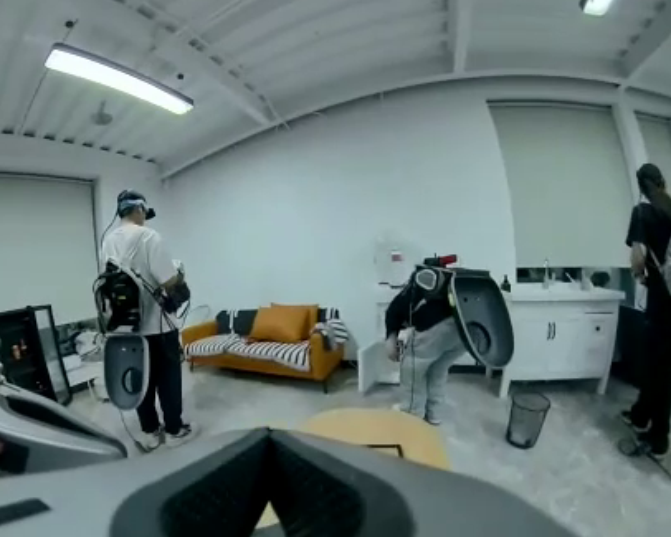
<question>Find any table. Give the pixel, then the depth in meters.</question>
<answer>(389, 435), 0.7 meters</answer>
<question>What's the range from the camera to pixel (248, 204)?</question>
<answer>2.4 meters</answer>
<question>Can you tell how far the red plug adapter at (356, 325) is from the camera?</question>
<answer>Not in frame</answer>
